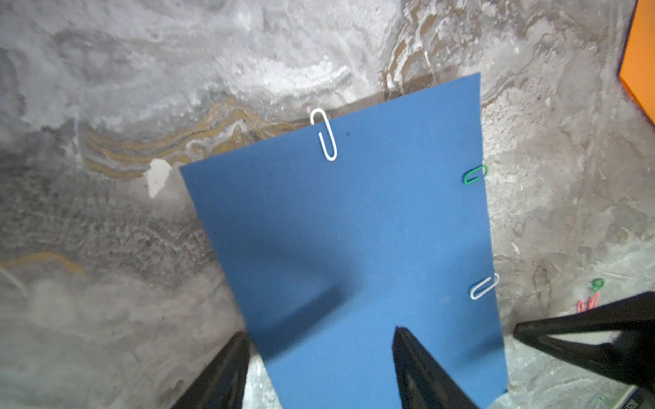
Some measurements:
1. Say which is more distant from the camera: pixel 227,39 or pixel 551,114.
pixel 551,114
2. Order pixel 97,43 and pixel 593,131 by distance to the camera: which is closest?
pixel 97,43
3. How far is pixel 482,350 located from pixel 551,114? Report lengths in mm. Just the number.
163
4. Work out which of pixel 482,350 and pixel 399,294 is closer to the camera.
pixel 399,294
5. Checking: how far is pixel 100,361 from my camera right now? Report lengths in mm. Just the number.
80
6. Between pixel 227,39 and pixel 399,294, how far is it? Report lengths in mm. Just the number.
136
